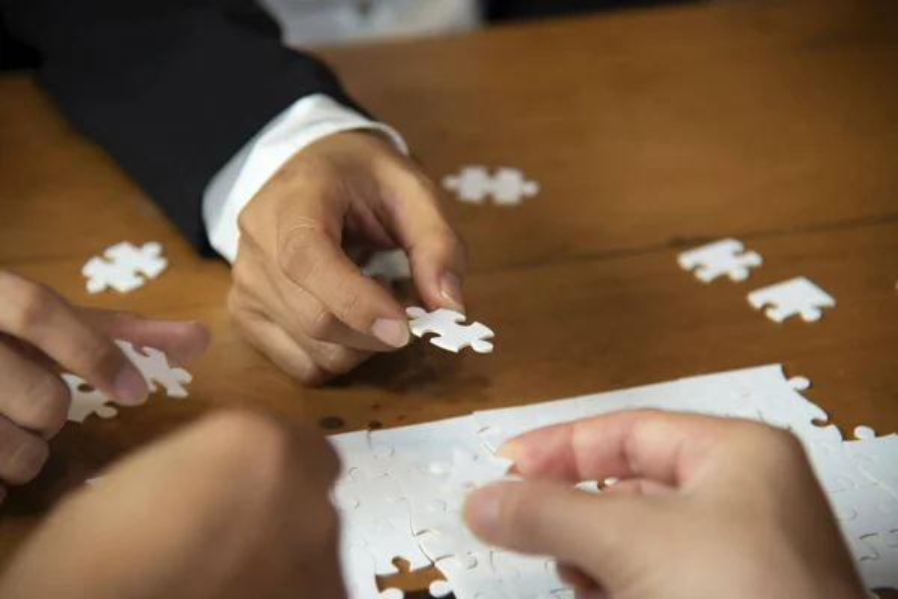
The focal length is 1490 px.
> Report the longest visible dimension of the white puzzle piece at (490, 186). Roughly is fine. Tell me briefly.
About 5 centimeters, I think.
